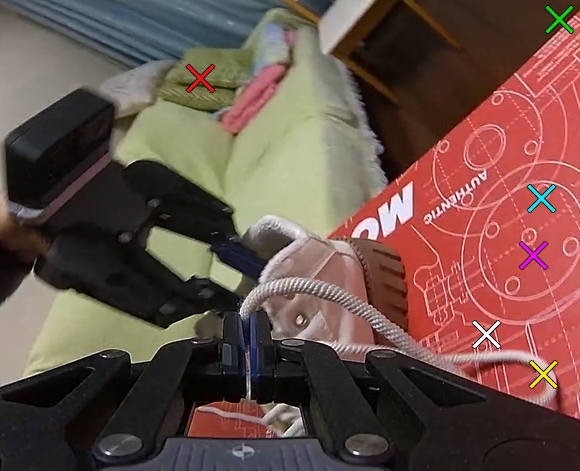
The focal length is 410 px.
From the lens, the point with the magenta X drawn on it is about 0.236 m away.
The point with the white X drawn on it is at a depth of 0.245 m.
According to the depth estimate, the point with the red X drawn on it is 1.879 m from the camera.
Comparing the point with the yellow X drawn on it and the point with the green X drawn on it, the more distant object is the point with the green X drawn on it.
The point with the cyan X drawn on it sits 0.245 m from the camera.
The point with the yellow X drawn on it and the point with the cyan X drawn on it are 0.116 m apart.
